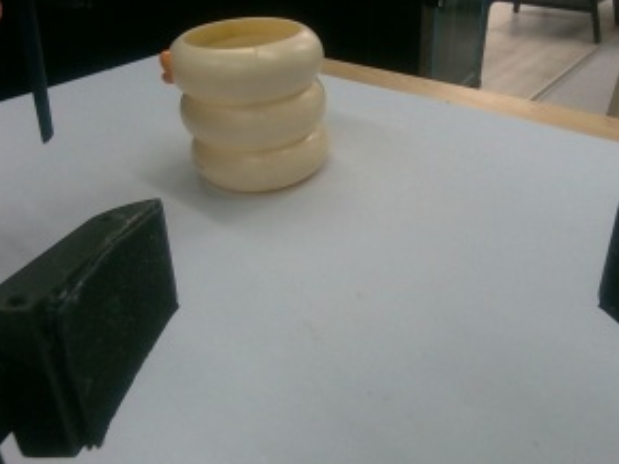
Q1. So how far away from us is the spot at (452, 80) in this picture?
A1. 73.7 inches

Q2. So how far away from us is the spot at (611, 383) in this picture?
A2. 7.4 inches

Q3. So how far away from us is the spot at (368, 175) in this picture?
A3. 13.7 inches

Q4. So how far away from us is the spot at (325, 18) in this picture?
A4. 51.5 inches

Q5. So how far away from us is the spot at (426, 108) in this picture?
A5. 17.4 inches

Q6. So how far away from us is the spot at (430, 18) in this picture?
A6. 60.6 inches

